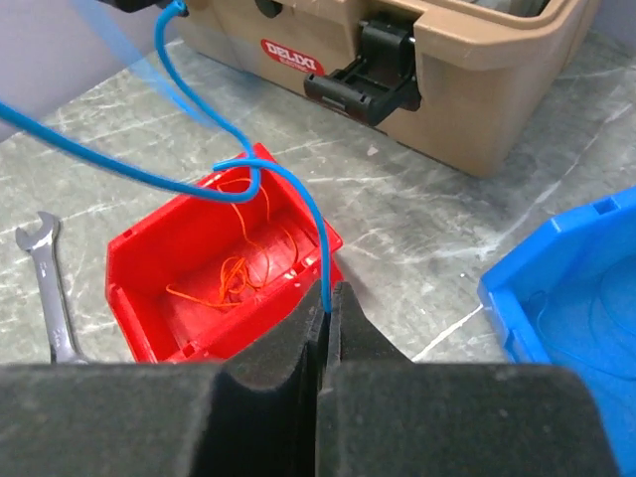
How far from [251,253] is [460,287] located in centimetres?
18.4

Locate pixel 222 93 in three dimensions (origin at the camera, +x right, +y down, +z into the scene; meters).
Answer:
(-0.110, -0.167, 0.505)

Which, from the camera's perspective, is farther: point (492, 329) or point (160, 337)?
point (160, 337)

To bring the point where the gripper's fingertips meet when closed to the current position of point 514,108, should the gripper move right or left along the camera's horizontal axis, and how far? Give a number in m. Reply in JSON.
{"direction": "right", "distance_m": 0.131}

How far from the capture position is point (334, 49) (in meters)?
0.346

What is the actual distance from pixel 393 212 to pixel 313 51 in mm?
155

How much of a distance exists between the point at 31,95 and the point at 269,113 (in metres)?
0.332

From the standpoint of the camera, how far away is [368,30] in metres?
0.270

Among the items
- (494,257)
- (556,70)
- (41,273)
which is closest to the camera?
(494,257)

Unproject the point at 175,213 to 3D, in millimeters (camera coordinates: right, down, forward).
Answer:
(-110, -20, 343)

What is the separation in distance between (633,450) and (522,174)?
224 mm

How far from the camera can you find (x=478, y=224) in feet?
1.185

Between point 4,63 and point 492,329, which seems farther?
point 4,63

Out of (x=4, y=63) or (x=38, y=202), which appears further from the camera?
(x=4, y=63)

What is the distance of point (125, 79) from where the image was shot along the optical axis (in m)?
0.556

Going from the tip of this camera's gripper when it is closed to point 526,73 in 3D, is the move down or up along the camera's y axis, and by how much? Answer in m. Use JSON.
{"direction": "up", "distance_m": 0.121}

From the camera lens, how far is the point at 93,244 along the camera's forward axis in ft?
1.465

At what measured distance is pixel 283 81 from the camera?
45.7 centimetres

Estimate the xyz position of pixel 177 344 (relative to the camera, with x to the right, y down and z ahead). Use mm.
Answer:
(-117, 89, 370)

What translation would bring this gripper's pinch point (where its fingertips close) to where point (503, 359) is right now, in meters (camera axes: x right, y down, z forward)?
(0.132, 0.071, 0.159)

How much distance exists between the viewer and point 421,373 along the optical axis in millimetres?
32

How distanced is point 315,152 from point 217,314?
18.3 cm

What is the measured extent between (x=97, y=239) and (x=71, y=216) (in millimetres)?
52

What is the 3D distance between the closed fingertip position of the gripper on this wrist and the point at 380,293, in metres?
0.212

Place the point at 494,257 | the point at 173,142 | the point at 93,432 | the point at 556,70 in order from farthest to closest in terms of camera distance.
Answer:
the point at 173,142, the point at 556,70, the point at 494,257, the point at 93,432

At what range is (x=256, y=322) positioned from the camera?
0.302 metres

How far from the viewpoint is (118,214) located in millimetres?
458
